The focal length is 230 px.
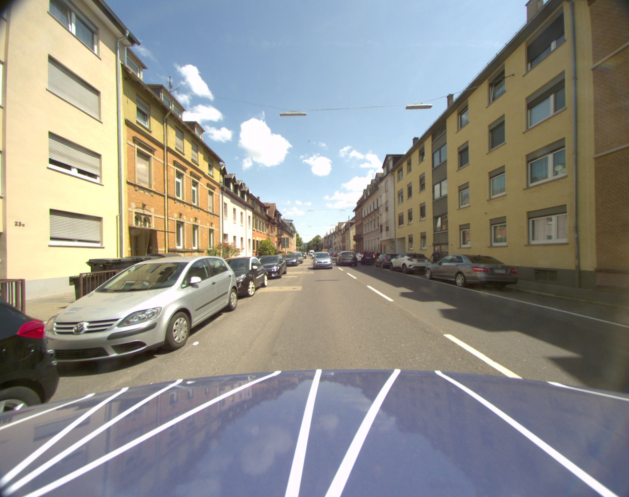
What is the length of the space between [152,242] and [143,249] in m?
0.65

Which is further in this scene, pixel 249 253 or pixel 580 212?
pixel 249 253

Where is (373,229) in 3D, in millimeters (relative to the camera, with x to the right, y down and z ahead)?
(10339, -3274, 40230)

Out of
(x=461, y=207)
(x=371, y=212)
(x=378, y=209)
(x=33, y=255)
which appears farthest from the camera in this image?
(x=371, y=212)

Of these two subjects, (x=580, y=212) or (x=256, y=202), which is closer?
(x=580, y=212)

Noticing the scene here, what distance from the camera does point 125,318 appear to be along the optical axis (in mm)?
3377

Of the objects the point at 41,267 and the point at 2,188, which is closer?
the point at 2,188

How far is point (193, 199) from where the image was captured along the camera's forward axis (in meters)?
18.3

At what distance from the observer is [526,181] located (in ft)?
36.5

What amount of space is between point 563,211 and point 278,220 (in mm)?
43654

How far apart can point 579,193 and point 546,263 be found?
10.0ft

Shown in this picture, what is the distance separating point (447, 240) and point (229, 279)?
17.1 meters

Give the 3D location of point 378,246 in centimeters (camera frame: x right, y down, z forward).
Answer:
(1047, -35, 3764)

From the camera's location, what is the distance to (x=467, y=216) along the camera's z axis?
15393mm

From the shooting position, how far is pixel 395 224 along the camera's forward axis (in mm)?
29004

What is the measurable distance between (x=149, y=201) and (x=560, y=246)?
2013 centimetres

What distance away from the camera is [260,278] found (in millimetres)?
9921

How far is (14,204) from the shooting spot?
7467mm

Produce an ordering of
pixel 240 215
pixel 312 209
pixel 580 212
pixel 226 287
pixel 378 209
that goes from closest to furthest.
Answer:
pixel 226 287 → pixel 580 212 → pixel 240 215 → pixel 378 209 → pixel 312 209

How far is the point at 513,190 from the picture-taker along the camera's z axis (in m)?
11.8

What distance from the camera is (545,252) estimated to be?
10.1 m

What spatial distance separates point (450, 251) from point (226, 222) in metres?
20.3

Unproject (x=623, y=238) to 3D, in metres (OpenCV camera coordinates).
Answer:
(10.31, -0.34, 7.52)
